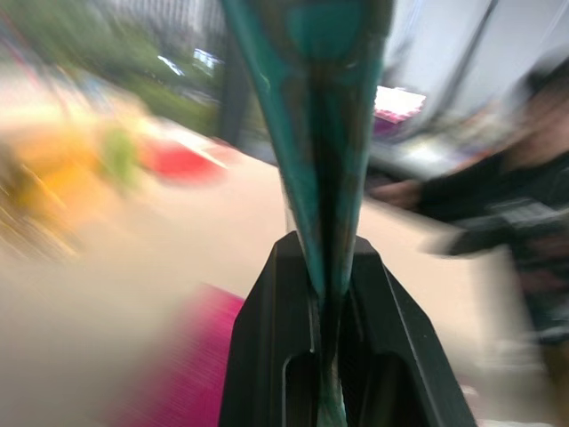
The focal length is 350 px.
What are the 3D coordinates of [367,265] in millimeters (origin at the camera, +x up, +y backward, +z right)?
(-10, -69, 16)

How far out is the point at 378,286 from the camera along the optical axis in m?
0.065

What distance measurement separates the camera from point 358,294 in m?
0.064

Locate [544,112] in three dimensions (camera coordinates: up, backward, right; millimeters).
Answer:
(250, -843, 632)

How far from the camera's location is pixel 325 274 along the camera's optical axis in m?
0.067

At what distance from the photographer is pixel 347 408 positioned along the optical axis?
0.222 feet

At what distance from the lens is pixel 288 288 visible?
64 millimetres

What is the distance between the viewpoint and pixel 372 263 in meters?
0.070

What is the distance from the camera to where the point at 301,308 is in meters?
0.062

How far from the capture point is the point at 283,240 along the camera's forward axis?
7.5cm

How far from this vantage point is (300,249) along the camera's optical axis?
0.073 metres
